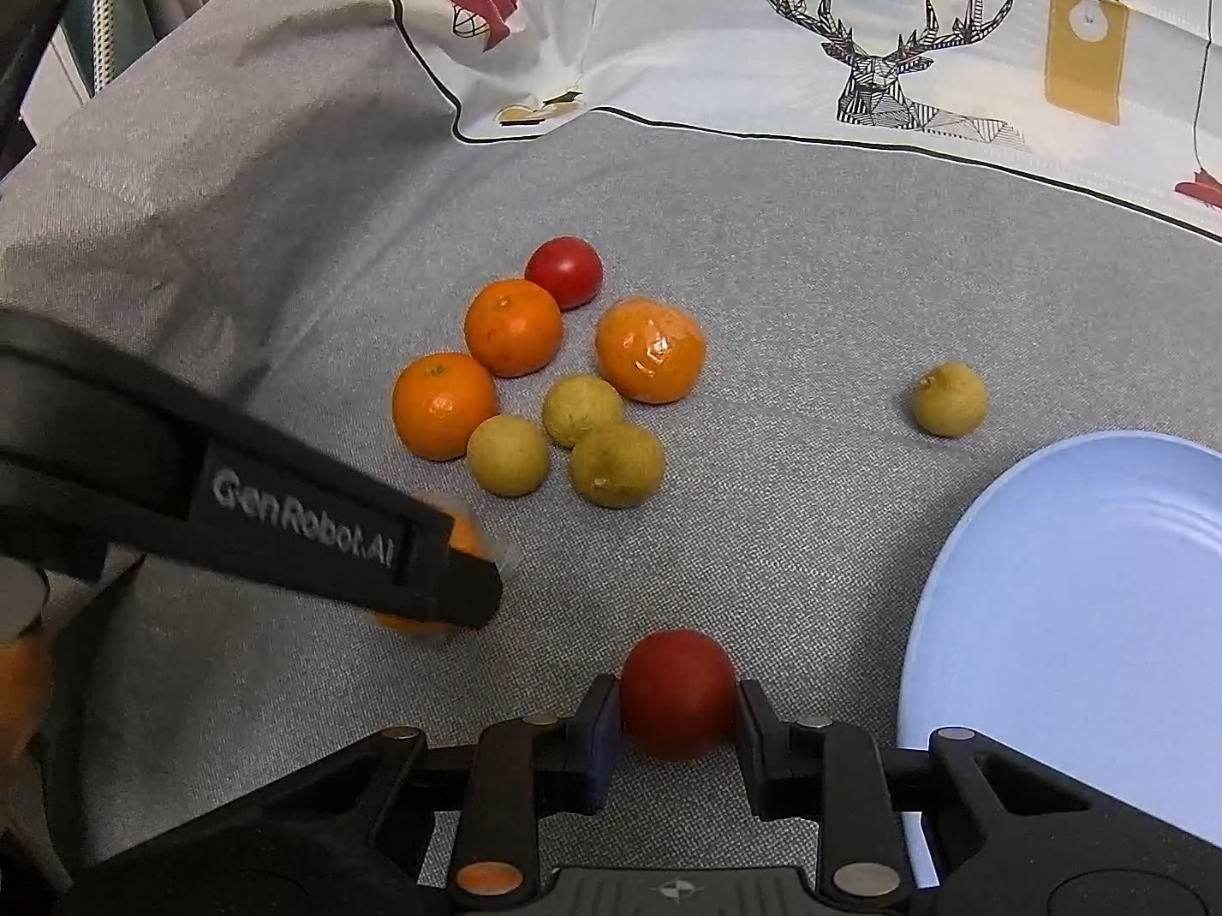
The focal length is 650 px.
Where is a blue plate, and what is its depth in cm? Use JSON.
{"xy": [1139, 654], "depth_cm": 16.4}
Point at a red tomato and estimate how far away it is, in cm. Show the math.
Pixel: (677, 693)
Endpoints: (678, 628), (678, 760)
Size in pixels = 760 - 628 = 132 px
Real size ~ 3.0 cm
Depth = focal length * real size / size in pixels = 650 * 3.0 / 132 = 14.8 cm
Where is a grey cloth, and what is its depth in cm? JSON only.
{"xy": [771, 252], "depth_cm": 26.6}
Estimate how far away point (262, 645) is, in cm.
19.8
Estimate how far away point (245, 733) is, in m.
0.183
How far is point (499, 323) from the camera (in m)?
0.225
